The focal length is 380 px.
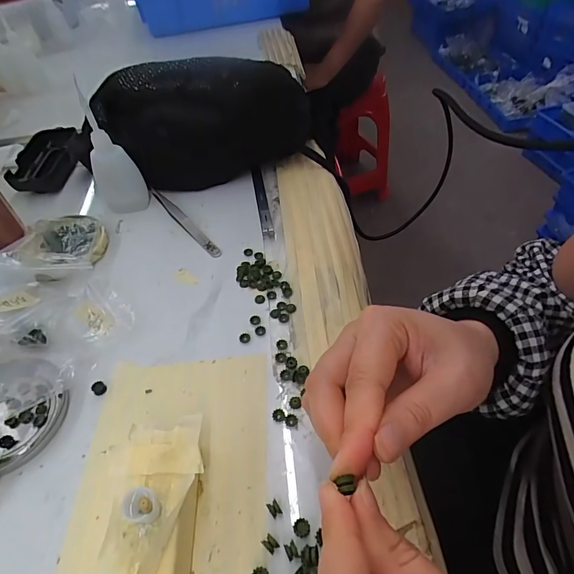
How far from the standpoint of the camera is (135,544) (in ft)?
0.59

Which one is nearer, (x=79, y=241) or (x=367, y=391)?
(x=367, y=391)

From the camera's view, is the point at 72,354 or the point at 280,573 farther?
the point at 72,354

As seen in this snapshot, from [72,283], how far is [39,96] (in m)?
0.48

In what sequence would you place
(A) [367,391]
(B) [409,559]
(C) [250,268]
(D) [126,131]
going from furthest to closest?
1. (D) [126,131]
2. (C) [250,268]
3. (A) [367,391]
4. (B) [409,559]

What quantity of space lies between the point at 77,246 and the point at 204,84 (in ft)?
0.66

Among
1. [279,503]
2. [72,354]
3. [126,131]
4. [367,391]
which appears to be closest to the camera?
[367,391]

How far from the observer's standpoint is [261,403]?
25.5 centimetres

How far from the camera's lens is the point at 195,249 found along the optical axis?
0.36m

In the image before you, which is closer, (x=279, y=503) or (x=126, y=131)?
(x=279, y=503)

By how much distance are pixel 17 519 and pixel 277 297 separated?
8.37 inches

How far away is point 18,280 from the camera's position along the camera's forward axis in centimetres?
30.0

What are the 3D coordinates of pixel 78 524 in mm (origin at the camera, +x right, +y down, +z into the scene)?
(-116, 133, 214)

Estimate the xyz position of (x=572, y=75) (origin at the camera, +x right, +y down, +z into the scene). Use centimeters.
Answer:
(138.6, -102.5, 186.1)

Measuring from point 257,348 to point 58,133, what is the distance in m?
0.40

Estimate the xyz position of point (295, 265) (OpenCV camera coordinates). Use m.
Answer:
(0.007, -0.019, 0.328)

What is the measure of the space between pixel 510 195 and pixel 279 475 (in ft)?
5.69

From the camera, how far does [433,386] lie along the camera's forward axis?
0.18 m

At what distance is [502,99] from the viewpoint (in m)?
2.06

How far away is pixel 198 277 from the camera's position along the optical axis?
332mm

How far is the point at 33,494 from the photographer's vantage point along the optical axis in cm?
22.5

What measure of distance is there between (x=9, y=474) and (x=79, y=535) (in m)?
0.06

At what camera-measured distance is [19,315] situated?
0.894 ft
